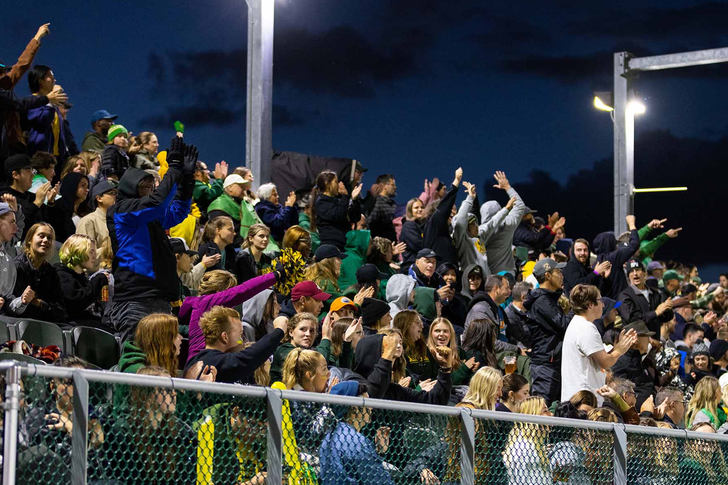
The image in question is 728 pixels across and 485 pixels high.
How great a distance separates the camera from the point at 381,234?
107ft

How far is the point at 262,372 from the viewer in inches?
646

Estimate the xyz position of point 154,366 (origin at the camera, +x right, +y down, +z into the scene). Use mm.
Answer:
(-1065, 628, 13303)

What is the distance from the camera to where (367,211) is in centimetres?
3467

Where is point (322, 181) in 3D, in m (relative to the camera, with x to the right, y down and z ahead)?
(-0.48, -0.71, 30.02)

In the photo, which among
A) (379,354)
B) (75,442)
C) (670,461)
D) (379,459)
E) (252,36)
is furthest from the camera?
(252,36)

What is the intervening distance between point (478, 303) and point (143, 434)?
16427 millimetres

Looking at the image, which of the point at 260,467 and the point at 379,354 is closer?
the point at 260,467

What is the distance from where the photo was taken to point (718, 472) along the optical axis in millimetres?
15595

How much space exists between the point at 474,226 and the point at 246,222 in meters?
4.72

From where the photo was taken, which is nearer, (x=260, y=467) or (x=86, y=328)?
(x=260, y=467)

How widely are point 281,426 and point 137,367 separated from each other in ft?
10.9

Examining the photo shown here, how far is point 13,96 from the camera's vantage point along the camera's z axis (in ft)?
85.7

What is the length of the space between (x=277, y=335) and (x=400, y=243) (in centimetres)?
1846

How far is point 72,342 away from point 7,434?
11064 millimetres

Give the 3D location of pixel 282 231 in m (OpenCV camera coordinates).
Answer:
(-0.94, -0.13, 30.24)

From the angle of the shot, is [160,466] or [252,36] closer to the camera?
[160,466]

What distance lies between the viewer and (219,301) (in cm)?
1897

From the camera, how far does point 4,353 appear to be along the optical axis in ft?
52.0

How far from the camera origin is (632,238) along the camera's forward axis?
33449mm

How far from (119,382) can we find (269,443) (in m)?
1.25

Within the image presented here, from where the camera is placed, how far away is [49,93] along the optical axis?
88.9ft

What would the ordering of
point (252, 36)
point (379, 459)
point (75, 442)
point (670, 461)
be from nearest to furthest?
1. point (75, 442)
2. point (379, 459)
3. point (670, 461)
4. point (252, 36)
